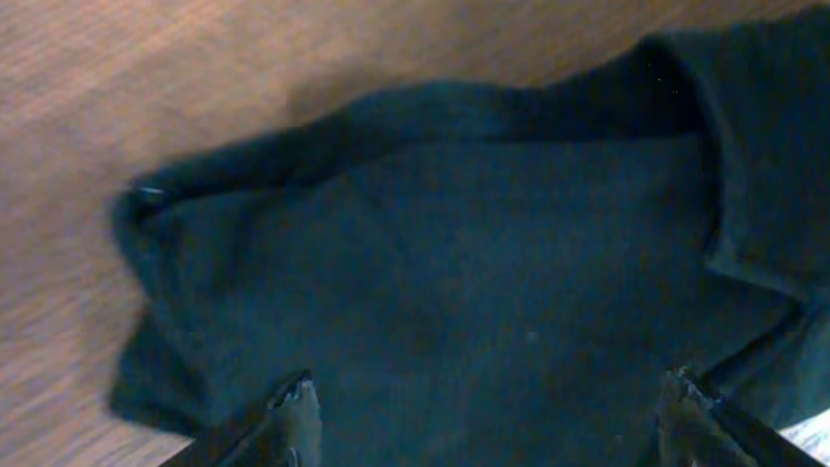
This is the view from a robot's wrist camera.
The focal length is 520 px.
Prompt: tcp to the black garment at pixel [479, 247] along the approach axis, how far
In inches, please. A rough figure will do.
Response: Close to 3 in.

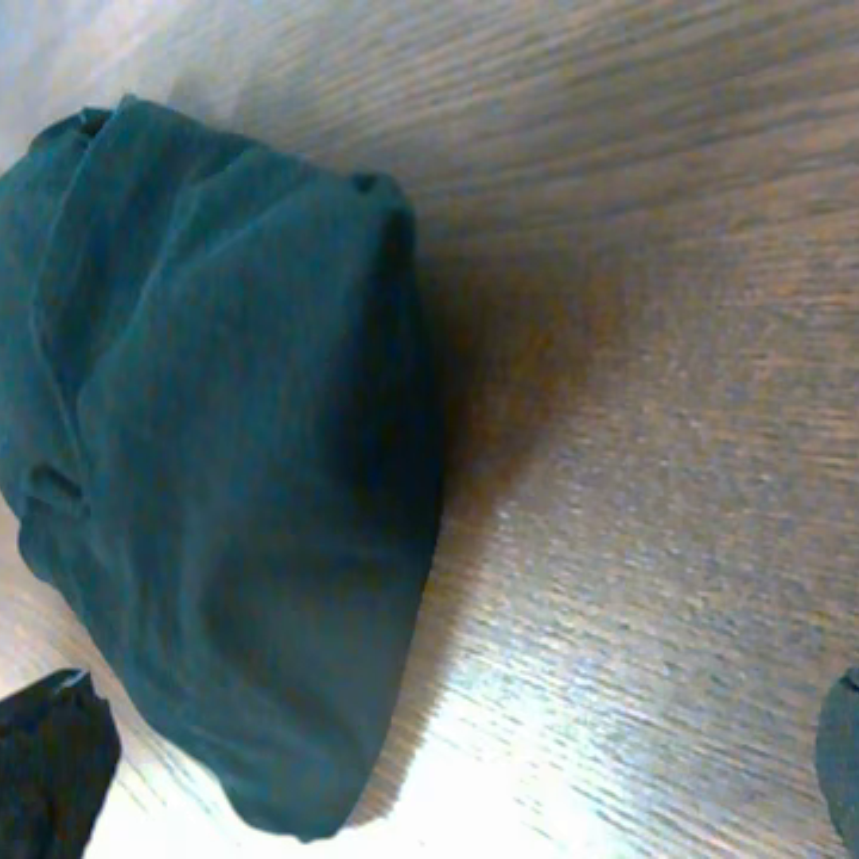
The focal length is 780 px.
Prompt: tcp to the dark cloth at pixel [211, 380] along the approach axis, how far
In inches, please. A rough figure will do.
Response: Close to 2 in.

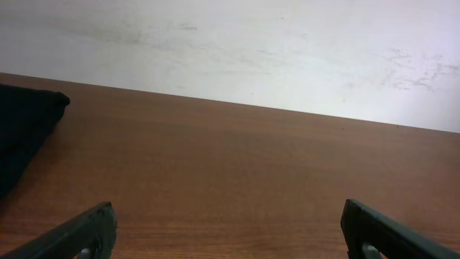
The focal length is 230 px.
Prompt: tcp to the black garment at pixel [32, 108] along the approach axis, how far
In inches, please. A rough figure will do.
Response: Close to 10 in.

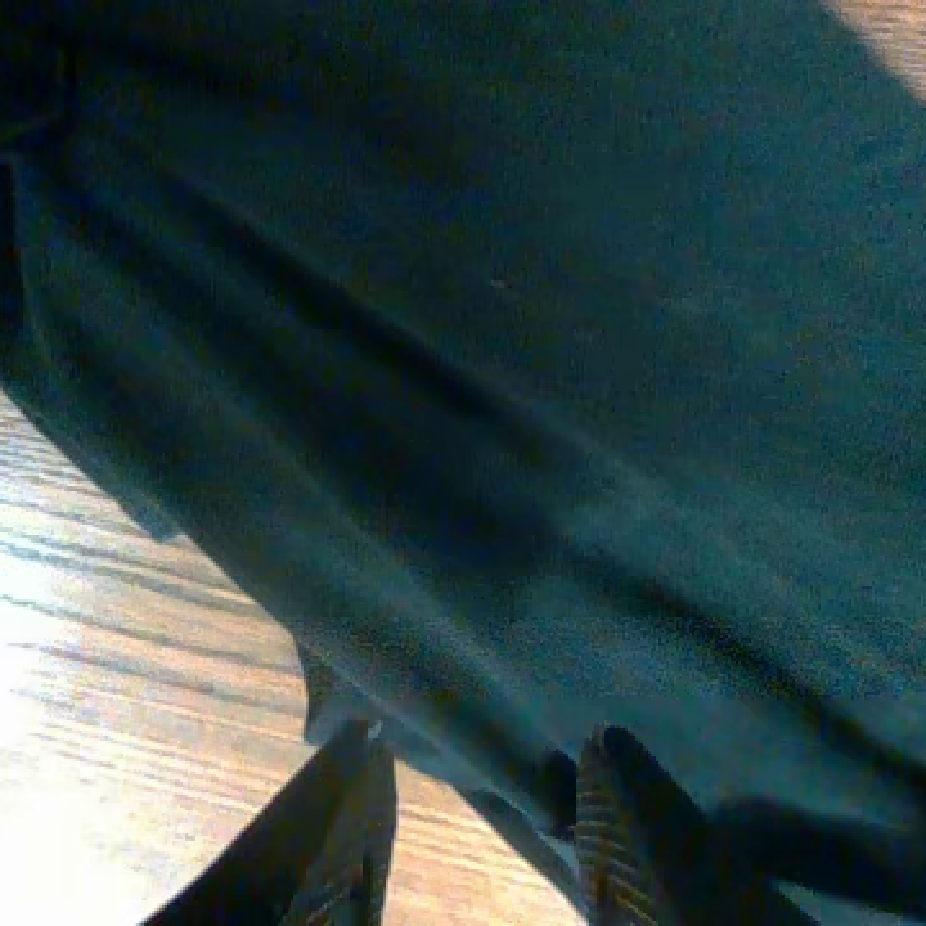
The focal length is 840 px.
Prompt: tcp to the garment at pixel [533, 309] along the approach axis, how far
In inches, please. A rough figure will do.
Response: Close to 3 in.

